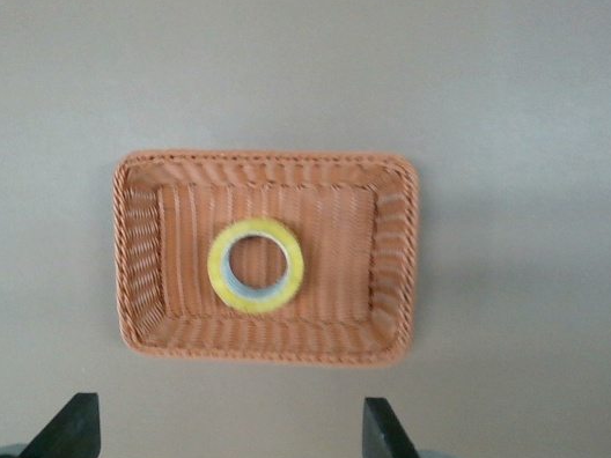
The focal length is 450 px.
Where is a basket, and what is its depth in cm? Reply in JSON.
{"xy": [269, 160], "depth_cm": 50.2}
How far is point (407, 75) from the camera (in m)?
0.533
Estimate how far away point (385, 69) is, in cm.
53.4
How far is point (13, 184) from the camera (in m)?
0.587
